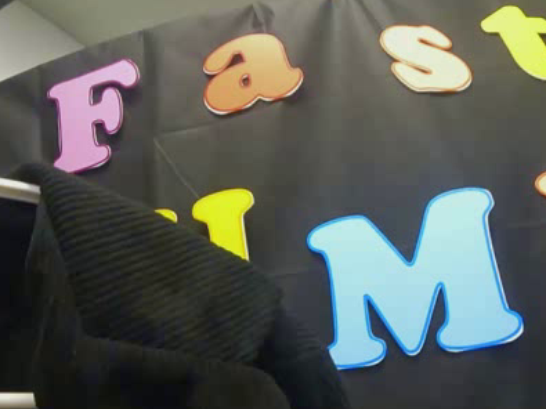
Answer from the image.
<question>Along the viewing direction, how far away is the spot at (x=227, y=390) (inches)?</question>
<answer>5.1</answer>
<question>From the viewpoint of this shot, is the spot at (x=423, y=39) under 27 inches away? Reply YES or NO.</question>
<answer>NO</answer>
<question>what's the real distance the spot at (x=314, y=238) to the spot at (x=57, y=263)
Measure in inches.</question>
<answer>26.7</answer>
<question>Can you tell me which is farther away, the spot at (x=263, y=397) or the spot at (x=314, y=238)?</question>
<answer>spot at (x=314, y=238)</answer>
